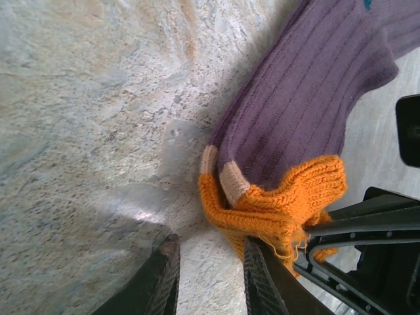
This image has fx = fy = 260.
hand lateral shift for the cuff seen at <282, 204> - right 2.3 centimetres
the cuff seen at <282, 204> vertical misalignment, end effector frame - up 2.1 centimetres
